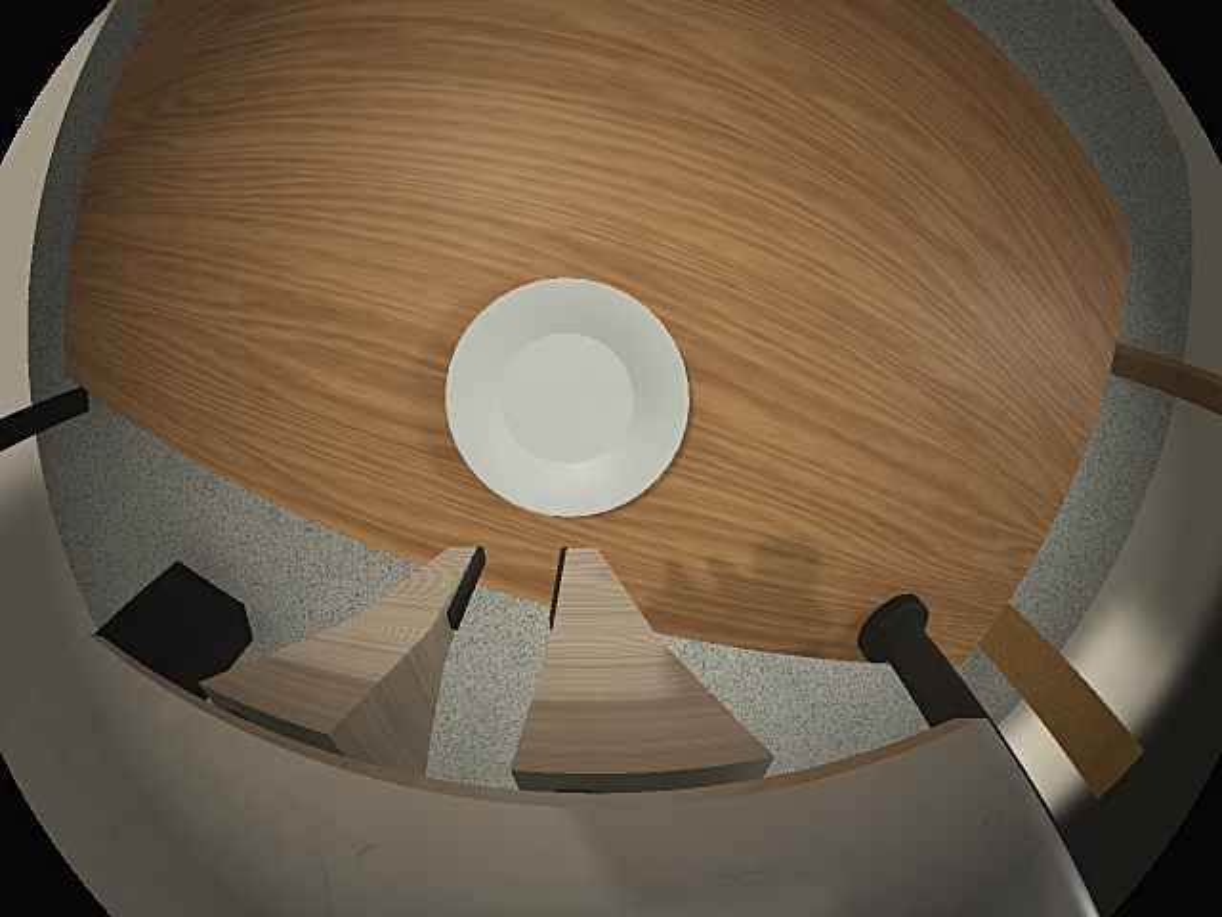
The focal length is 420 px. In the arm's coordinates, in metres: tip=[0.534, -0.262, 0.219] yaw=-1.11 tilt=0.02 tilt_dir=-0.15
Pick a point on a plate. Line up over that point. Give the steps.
Plate: pixel (568, 398)
Spot straight below the gripper: (575, 387)
Offset right in the image ≈ -0.005 m
Offset up in the image ≈ -0.009 m
Image right, in the arm's axes = (cos(yaw), sin(yaw)) = (cos(-1.11), sin(-1.11)) = (0.445, -0.896)
Image up, in the arm's axes = (-sin(yaw), cos(yaw)) = (0.896, 0.445)
Move = offset right * image right + offset up * image up = -0.005 * (0.445, -0.896) + (-0.009) * (0.896, 0.445) = (-0.010, 0.000) m
New position = tip + move = (0.534, -0.262) + (-0.010, 0.000) = (0.524, -0.262) m
Length of the move = sqrt((-0.010)^2 + 0.000^2) = 0.010 m
Lined up already (within 0.02 m)? 0.010 < 0.02, so yes
